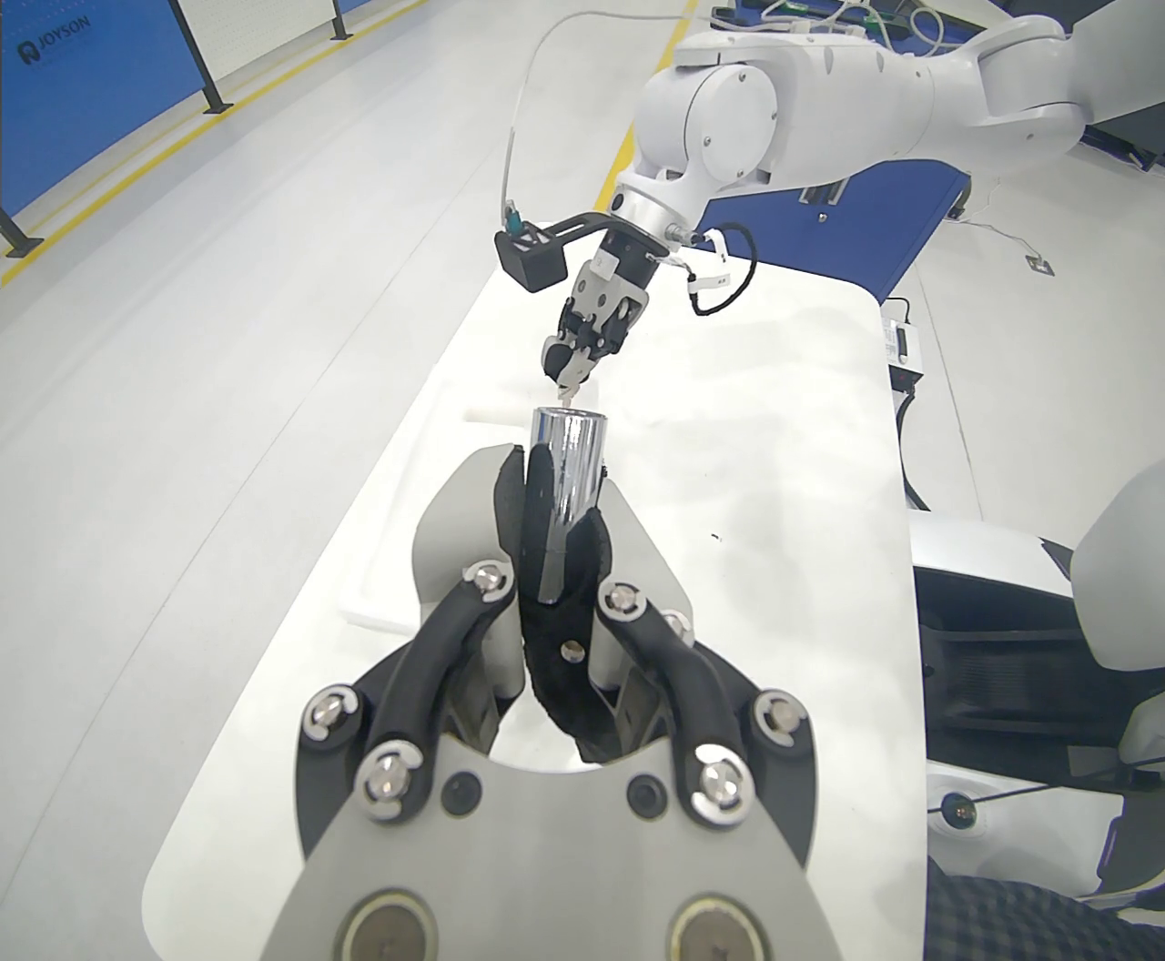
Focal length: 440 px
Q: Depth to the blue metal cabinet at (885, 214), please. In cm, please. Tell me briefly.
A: 103.7 centimetres or so.
